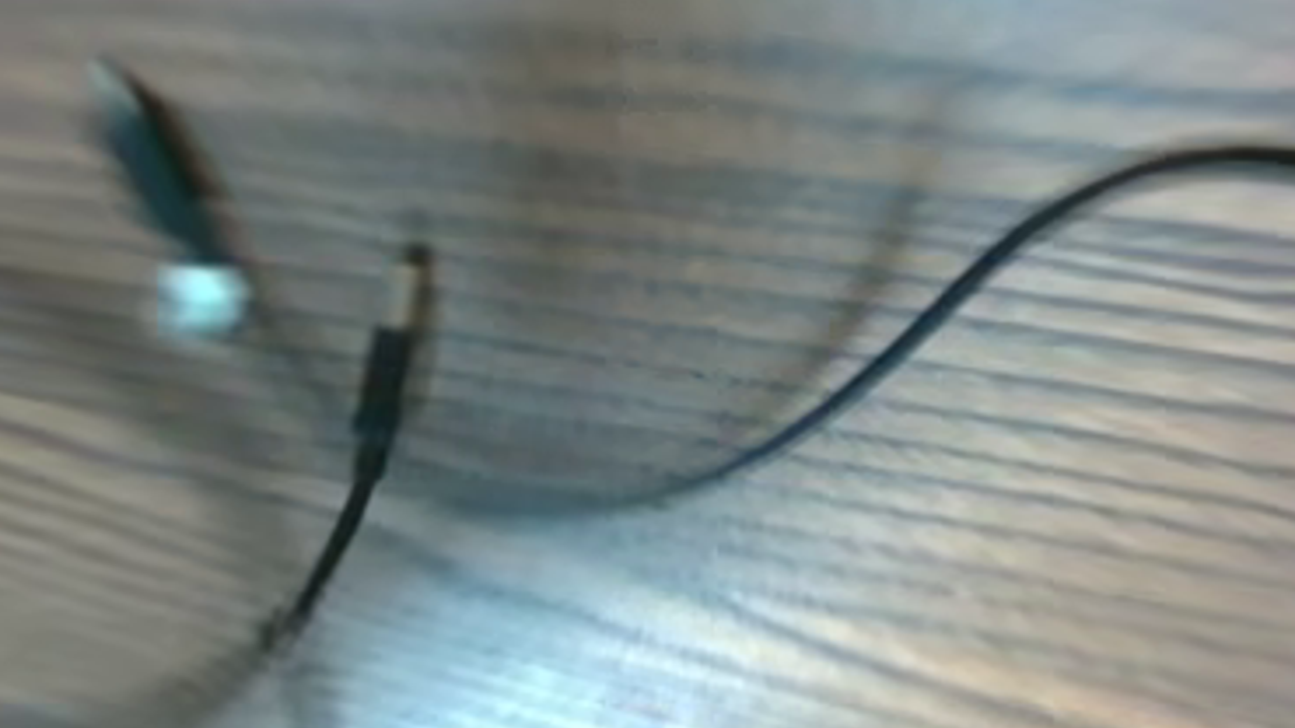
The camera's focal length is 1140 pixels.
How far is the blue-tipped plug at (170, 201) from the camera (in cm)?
19.2
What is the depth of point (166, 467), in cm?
21.9
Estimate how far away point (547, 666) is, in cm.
23.2
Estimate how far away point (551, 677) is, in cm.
23.3
